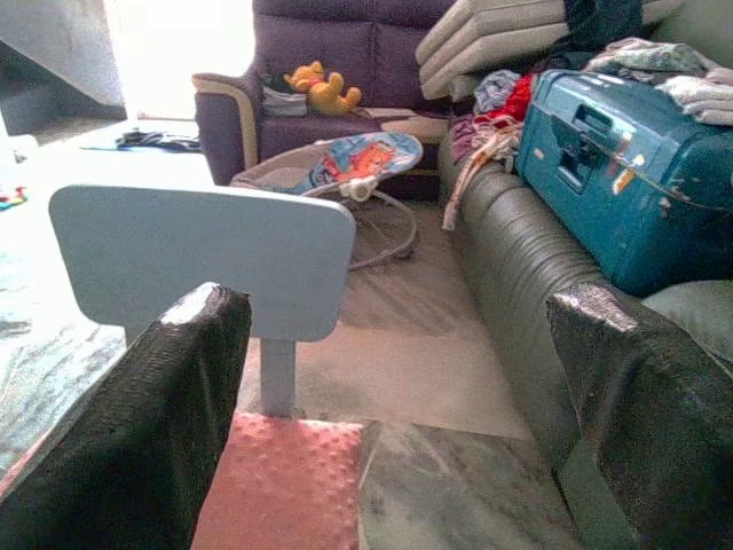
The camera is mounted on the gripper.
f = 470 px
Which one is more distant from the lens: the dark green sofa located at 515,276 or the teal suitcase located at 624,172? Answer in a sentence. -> Ranking the dark green sofa located at 515,276 and the teal suitcase located at 624,172 by depth, the farther comes out as the dark green sofa.
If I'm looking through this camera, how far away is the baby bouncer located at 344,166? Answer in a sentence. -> The photo places the baby bouncer located at 344,166 at a depth of 167.4 cm.
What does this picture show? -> A bright living room with a purple seat, a green sofa piled with clothes and a teal suitcase, a baby bouncer and a pale chair, seen between two dark gripper fingers.
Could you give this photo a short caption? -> Cluttered family living room
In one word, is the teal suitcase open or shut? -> Shut
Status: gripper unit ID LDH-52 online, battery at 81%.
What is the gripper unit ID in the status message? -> The gripper unit ID is LDH-52.
